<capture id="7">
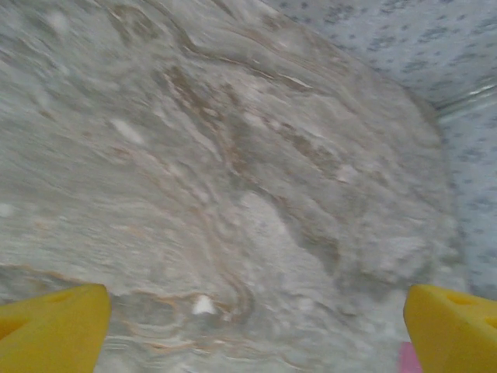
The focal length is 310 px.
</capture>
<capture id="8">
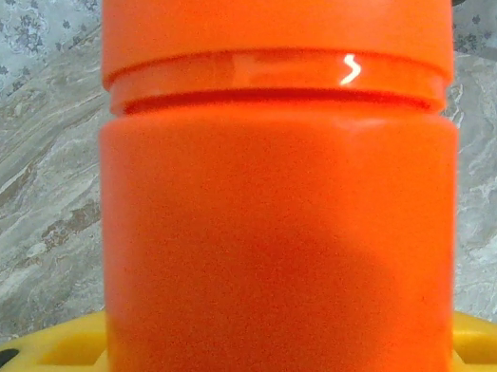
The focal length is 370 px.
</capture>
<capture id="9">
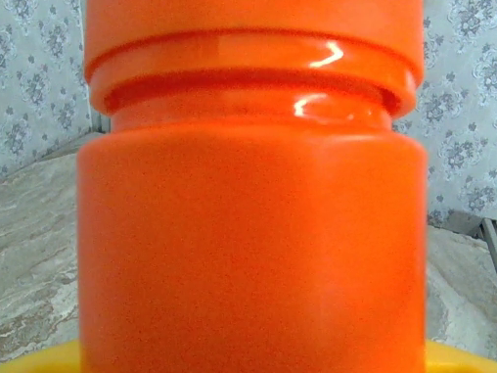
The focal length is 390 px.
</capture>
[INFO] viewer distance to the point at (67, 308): 0.381 m
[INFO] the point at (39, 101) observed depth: 0.630 m
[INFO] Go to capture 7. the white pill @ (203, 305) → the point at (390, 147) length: 0.441 m
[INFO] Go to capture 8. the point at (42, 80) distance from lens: 0.506 m
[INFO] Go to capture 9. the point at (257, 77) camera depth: 0.048 m
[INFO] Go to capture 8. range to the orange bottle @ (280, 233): 0.046 m
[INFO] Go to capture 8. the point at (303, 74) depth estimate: 0.046 m
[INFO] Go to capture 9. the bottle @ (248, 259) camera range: 0.046 m
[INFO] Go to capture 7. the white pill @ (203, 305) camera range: 0.288 m
